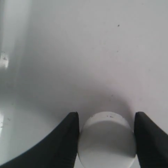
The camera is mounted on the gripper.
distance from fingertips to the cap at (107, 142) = 2 cm
